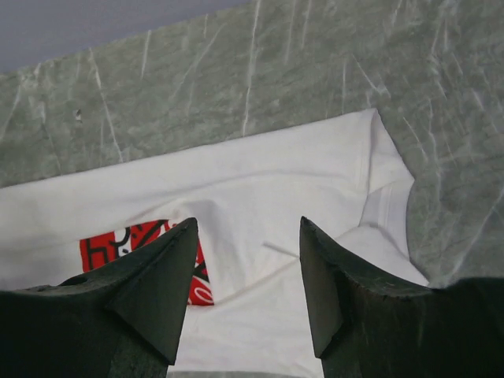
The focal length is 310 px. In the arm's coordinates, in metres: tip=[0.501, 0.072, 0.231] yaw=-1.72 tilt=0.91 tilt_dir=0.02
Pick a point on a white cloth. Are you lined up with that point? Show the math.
White cloth: pixel (336, 172)
Spot straight below the gripper: (295, 206)
Error right in the image ≈ 0.047 m
Error up in the image ≈ 0.039 m
Image right, in the arm's axes = (cos(yaw), sin(yaw)) = (cos(-1.72), sin(-1.72)) = (-0.149, -0.989)
Image up, in the arm's axes = (-sin(yaw), cos(yaw)) = (0.989, -0.149)
Move = error right · image right + error up · image up = 0.047 · (-0.149, -0.989) + 0.039 · (0.989, -0.149) = (0.032, -0.052) m
Goal = tip + move = (0.501, 0.072) + (0.032, -0.052) = (0.533, 0.020) m
Distance to move = √(0.032² + (-0.052)²) = 0.061 m
Lined up (within 0.02 m)? 0.061 ≥ 0.02, so no
